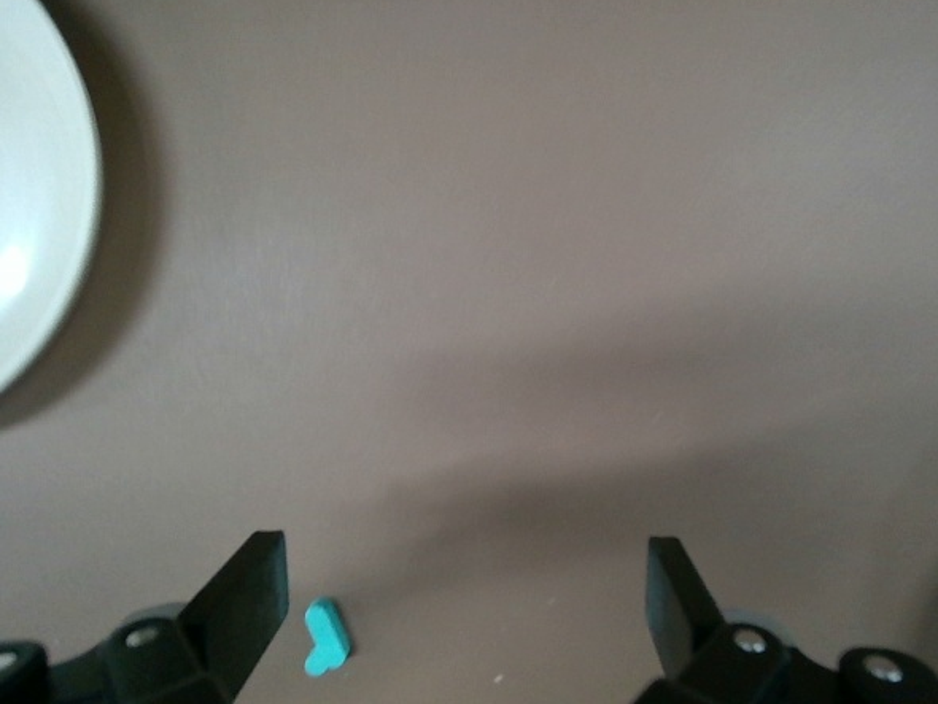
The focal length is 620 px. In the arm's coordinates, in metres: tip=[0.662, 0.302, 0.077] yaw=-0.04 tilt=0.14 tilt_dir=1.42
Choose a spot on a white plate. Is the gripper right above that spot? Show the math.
White plate: at (51, 167)
Where the gripper would land: (480, 479)
Error right in the picture ≈ -0.160 m
Error up in the picture ≈ 0.124 m
Picture right, in the arm's axes = (cos(yaw), sin(yaw)) = (cos(-0.04), sin(-0.04)) = (0.999, -0.040)
Picture up, in the arm's axes = (-sin(yaw), cos(yaw)) = (0.040, 0.999)
Move = error right · picture right + error up · picture up = -0.160 · (0.999, -0.040) + 0.124 · (0.040, 0.999) = (-0.155, 0.130) m
Target = tip + move = (0.662, 0.302) + (-0.155, 0.130) = (0.507, 0.432) m
Length of the move = √((-0.155)² + 0.130²) = 0.202 m
Lined up (within 0.02 m)? 0.202 ≥ 0.02, so no
